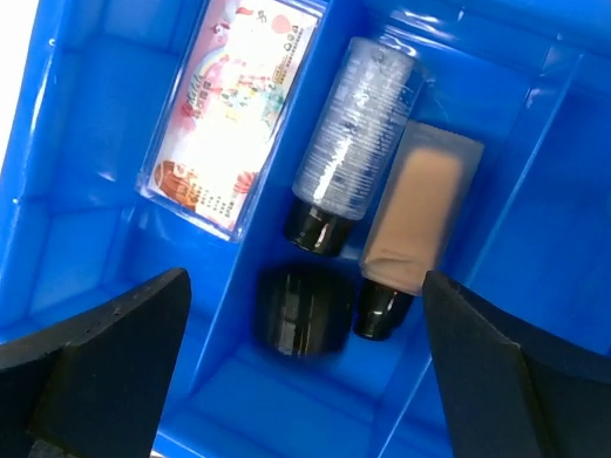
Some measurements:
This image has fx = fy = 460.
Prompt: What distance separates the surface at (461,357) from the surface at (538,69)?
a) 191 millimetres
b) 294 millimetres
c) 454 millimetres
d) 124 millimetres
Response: d) 124 millimetres

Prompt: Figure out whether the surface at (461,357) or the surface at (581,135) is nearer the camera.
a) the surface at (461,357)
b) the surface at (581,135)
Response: a) the surface at (461,357)

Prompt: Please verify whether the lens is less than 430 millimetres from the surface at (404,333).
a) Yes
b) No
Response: a) Yes

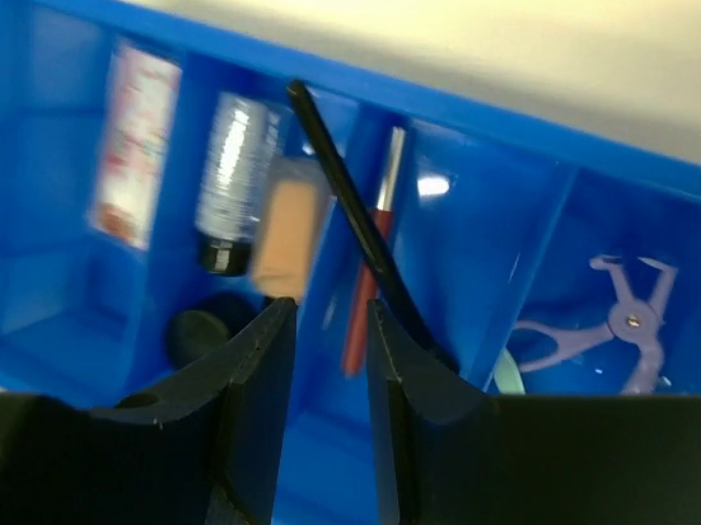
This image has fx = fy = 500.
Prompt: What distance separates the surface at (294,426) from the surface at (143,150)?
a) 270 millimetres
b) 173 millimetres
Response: b) 173 millimetres

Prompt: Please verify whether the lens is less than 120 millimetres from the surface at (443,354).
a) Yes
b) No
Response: b) No

